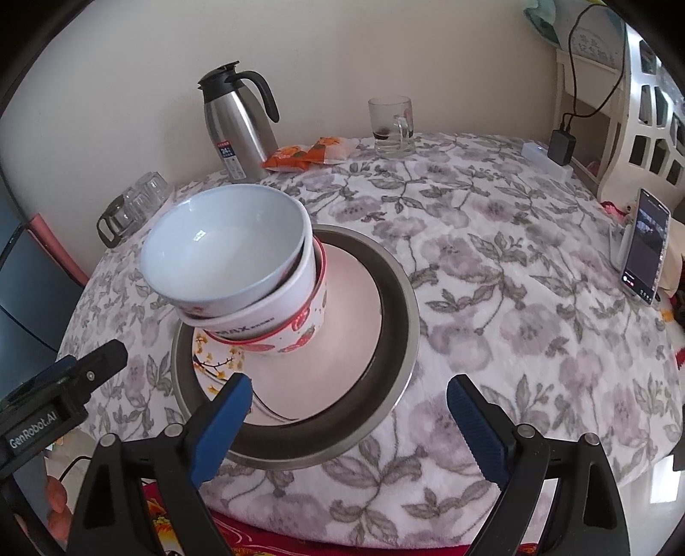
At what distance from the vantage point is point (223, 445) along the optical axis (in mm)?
76

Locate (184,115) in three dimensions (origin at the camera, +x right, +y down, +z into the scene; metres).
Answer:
(-0.439, -0.501, 0.472)

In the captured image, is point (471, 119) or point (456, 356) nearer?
point (456, 356)

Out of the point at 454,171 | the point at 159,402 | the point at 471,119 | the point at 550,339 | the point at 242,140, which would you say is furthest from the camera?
the point at 471,119

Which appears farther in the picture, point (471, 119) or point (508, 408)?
point (471, 119)

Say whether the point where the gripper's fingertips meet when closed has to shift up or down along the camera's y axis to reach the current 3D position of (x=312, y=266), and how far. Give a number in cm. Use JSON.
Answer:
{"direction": "up", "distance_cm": 5.8}

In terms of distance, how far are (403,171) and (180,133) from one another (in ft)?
2.04

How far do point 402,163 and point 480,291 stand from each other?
29.0cm

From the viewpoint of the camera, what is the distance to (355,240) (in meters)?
0.25

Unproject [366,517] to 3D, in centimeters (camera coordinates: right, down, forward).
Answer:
(1.6, 17.9, 16.3)

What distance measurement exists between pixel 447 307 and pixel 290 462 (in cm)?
20.5

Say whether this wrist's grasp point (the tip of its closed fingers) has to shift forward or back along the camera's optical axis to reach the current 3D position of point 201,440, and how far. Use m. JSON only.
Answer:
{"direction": "back", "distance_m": 0.066}

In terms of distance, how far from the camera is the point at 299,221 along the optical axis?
0.543 ft

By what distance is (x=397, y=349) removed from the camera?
18.5cm

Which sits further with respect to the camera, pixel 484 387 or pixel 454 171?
pixel 454 171

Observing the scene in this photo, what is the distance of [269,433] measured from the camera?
168 millimetres

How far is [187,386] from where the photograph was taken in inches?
7.73

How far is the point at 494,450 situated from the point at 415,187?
1.272 ft

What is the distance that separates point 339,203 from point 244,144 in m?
0.25

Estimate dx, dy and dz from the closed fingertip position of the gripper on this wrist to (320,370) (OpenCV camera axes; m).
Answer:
(-0.022, 0.017, 0.070)

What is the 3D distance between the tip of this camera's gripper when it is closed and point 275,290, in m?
0.06

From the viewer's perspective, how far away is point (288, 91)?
0.46 m

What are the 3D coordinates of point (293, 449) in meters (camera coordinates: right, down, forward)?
(-0.037, 0.102, 0.158)

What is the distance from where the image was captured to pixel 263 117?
426 mm

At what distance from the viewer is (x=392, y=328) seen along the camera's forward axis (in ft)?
0.64

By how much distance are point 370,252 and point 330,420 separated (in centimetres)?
14.9

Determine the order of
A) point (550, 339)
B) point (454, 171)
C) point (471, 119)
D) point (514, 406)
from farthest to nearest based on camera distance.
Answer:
point (471, 119)
point (454, 171)
point (550, 339)
point (514, 406)
